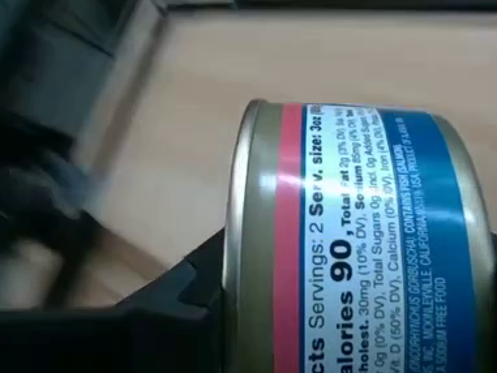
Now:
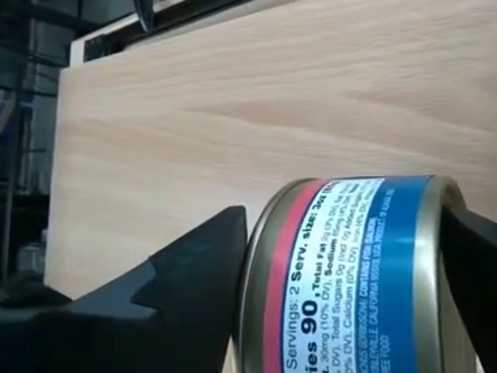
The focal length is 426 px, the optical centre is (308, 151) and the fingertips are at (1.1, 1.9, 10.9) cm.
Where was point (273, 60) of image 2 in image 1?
[422, 69]
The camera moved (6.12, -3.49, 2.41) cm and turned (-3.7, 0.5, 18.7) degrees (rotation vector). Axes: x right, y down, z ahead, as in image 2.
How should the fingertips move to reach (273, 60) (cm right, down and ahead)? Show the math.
Same point in image 1: (422, 69)
Lens distortion: small
Corrected for the turn = (422, 69) rotated by (3.7, -0.5, -18.7) degrees = (383, 8)
Shift in x = 383 - 273 = 110 px
Pixels from centre = 383 - 308 = 75 px
Depth = (focal length × move right - pixels from centre × move ahead) / shift = (426 × 6.12 - 75 × 2.41) / 110 = (2607.12 - 180.75) / 110 = 2426.37 / 110 = 22.1 cm
Right of the camera = (x - centre x) × depth / focal length = (273 - 308) × 22.1 / 426 = -1.8 cm
Down from the camera = (y - centre y) × depth / focal length = (60 - 151) × 22.1 / 426 = -4.7 cm
Offset = (right, down, depth) - fingertips = (-1.8, -4.7, 22.1) - (1.1, 1.9, 10.9) = (-2.9, -6.6, 11.2) cm
Between the fingers? no
